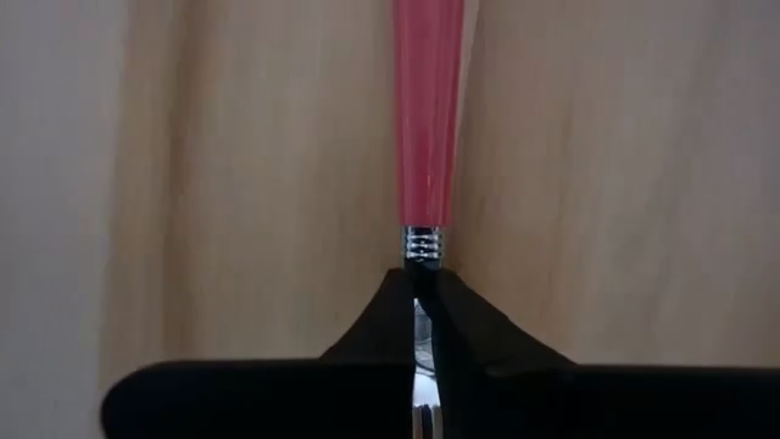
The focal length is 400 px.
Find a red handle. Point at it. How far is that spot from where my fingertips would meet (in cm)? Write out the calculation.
Where the fingertips would meet: pixel (429, 292), depth ≈ 11.0 cm
Red handle: pixel (423, 176), depth ≈ 10.3 cm
Forward = object depth - fingertip depth = 10.3 - 11.0 = -0.7 cm
Right of the fingertips ≈ -0.2 cm
Down from the fingertips ≈ -3.1 cm
Total distance = √(forward² + right² + down²) = √((-0.7)² + (-0.2)² + (-3.1)²) = 3.2 cm
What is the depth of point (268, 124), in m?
0.11
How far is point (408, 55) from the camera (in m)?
0.10
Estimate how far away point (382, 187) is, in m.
0.11
